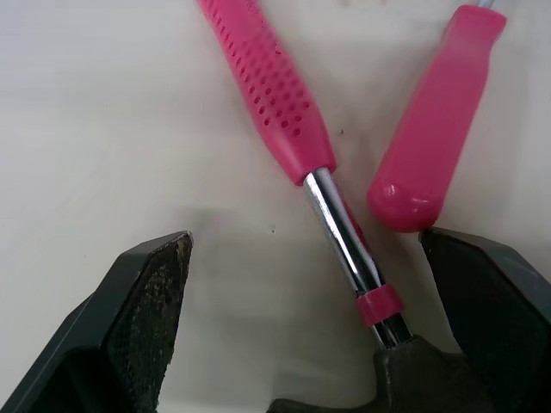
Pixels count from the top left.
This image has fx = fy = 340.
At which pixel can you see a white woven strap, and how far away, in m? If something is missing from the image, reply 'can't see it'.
can't see it
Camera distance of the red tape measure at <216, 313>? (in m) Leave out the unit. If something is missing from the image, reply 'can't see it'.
can't see it
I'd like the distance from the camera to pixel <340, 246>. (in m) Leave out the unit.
0.095
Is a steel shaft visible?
Yes
